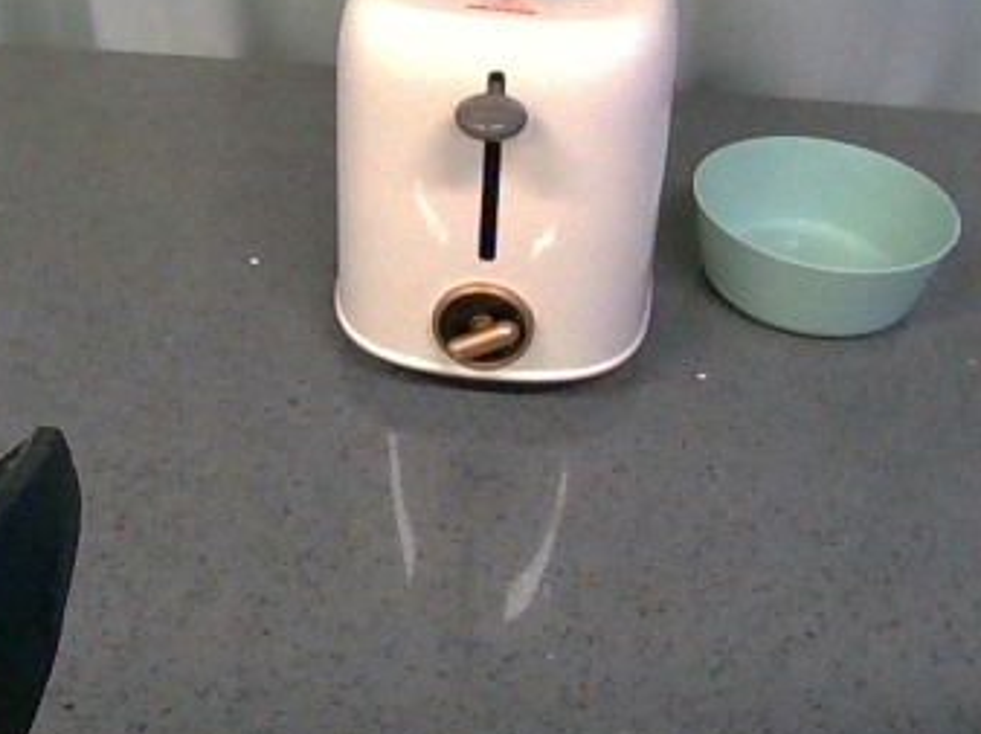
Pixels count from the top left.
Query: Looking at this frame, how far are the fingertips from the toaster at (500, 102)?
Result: 11.6 inches
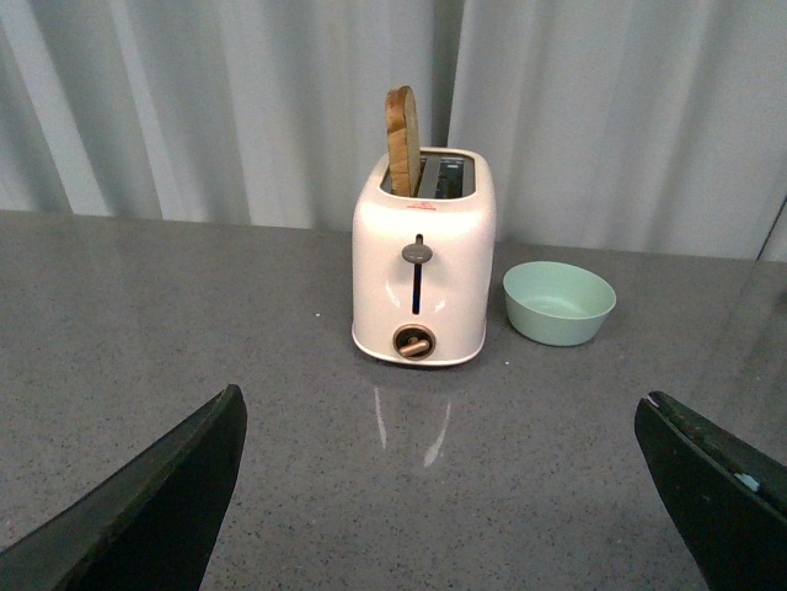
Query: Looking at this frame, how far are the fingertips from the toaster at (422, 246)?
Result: 11.7 inches
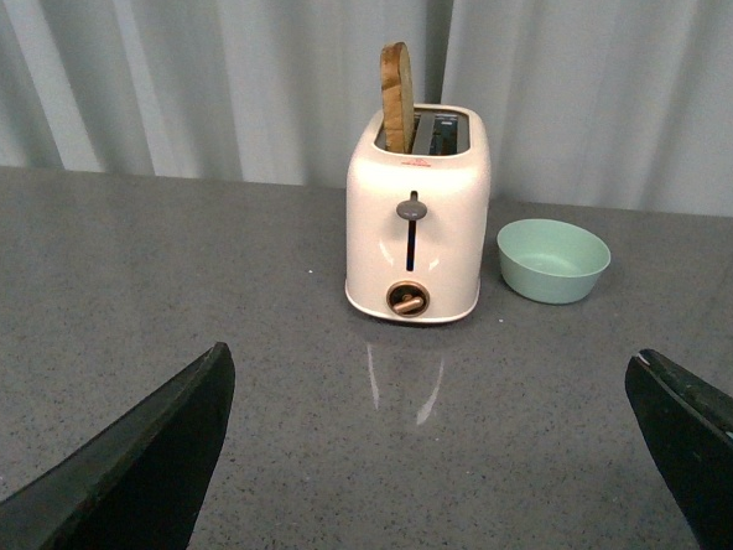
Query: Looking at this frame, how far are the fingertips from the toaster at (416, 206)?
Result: 11.7 inches
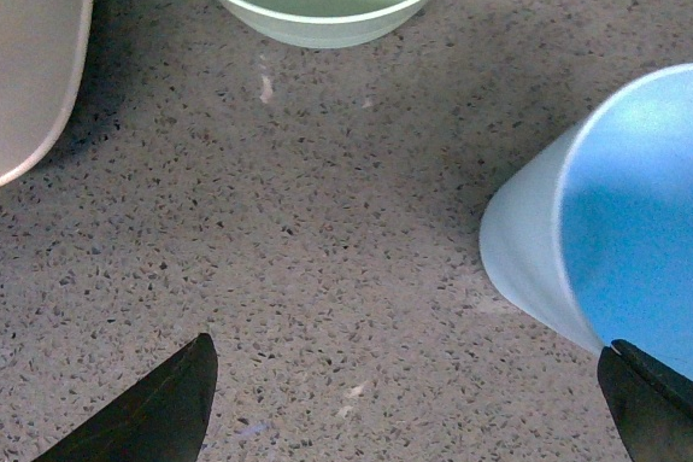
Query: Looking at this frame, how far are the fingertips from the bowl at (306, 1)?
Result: 5.9 inches
